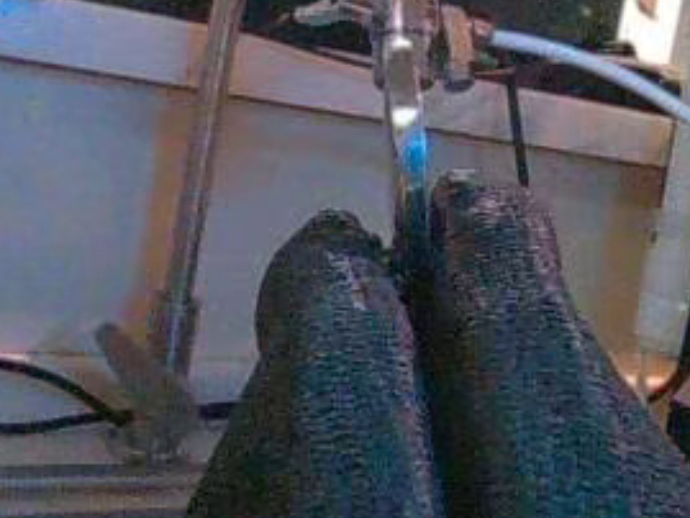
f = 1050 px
Who's farther from the camera here, the spot at pixel (162, 275) or the spot at pixel (337, 301)?
(A) the spot at pixel (162, 275) (B) the spot at pixel (337, 301)
A
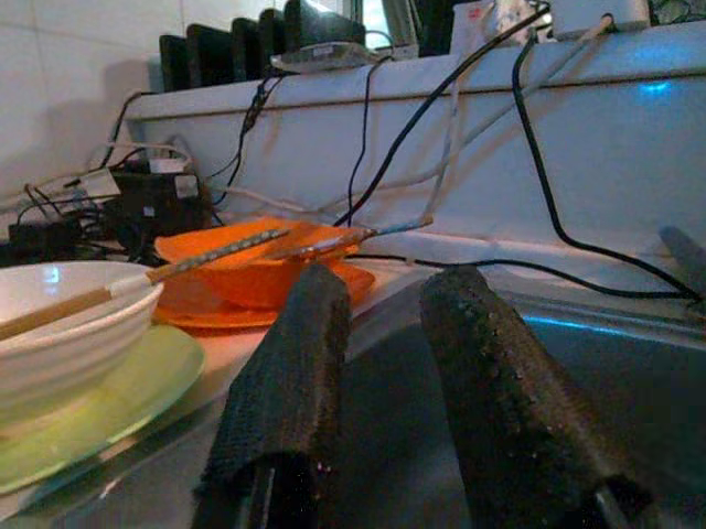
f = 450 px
Who's farther from the camera here, the green plate at (121, 401) or the orange bowl at (238, 271)?
(A) the orange bowl (B) the green plate
A
